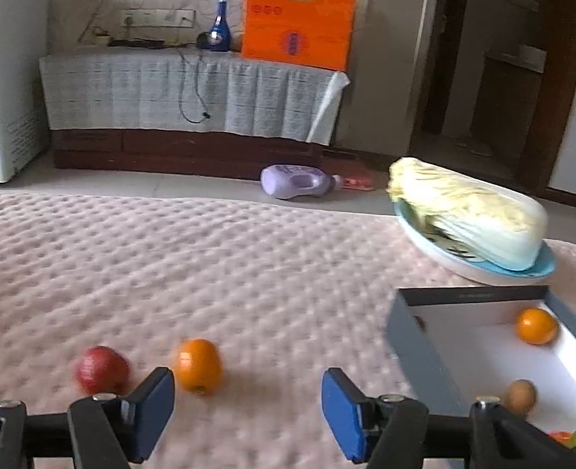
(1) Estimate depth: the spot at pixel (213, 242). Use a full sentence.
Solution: The image puts the spot at pixel (213, 242) at a depth of 41.6 centimetres.
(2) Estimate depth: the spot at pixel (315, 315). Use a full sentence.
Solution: In camera coordinates, the spot at pixel (315, 315) has a depth of 34.3 centimetres.
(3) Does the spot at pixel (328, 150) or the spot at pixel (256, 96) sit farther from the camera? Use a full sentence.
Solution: Comparing the spot at pixel (256, 96) and the spot at pixel (328, 150), the more distant object is the spot at pixel (328, 150).
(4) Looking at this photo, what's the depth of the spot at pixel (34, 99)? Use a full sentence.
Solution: The depth at the spot at pixel (34, 99) is 164.0 centimetres.
